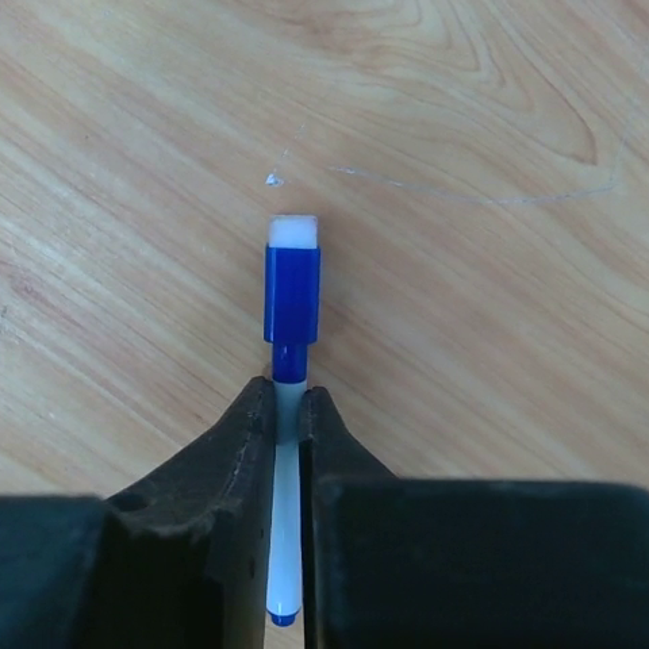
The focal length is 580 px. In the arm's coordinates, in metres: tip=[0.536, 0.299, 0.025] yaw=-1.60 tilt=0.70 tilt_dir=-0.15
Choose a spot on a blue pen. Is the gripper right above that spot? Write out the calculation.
Blue pen: at (291, 249)
Spot straight below the gripper: (288, 387)
Gap right in the image ≈ 0.001 m
Gap up in the image ≈ 0.036 m
Image right, in the arm's axes = (cos(yaw), sin(yaw)) = (cos(-1.60), sin(-1.60)) = (-0.029, -1.000)
Image up, in the arm's axes = (-sin(yaw), cos(yaw)) = (1.000, -0.029)
Move = gap right · image right + gap up · image up = 0.001 · (-0.029, -1.000) + 0.036 · (1.000, -0.029) = (0.036, -0.002) m
Target = tip + move = (0.536, 0.299) + (0.036, -0.002) = (0.572, 0.297) m
Length of the move = √(0.036² + (-0.002)²) = 0.036 m
Lined up (within 0.02 m)? 0.036 ≥ 0.02, so no
